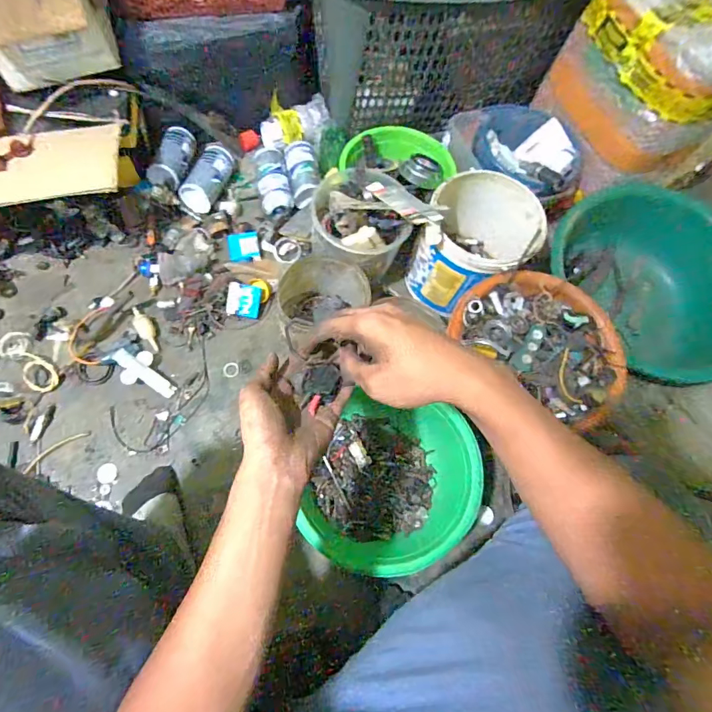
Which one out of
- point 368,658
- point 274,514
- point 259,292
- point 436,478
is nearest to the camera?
point 274,514

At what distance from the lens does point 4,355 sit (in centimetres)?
70.9

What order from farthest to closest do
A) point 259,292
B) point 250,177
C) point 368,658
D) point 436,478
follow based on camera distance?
point 250,177 → point 259,292 → point 436,478 → point 368,658

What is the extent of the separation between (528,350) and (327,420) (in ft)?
1.086

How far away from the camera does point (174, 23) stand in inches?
29.74

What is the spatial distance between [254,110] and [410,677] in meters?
0.988

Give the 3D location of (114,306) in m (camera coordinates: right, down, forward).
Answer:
(-0.448, -0.092, 0.762)

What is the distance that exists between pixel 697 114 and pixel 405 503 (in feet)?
2.375

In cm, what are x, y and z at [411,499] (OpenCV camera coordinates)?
(8.2, 22.3, 68.8)

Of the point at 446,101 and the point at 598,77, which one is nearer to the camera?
the point at 598,77

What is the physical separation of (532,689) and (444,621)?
83 millimetres

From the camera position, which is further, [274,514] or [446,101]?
[446,101]

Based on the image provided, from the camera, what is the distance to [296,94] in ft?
2.968

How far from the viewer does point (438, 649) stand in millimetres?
391

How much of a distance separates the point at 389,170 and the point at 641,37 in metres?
0.414

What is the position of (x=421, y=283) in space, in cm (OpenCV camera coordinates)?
(11.4, -13.2, 81.4)

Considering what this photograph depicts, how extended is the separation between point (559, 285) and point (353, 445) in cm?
40.8

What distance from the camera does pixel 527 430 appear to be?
0.337 metres

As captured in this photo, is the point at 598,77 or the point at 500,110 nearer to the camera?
the point at 598,77

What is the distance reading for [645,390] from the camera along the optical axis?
881mm

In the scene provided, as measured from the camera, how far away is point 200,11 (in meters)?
0.764

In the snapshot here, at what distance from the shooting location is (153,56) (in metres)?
0.766

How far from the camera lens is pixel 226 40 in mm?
808
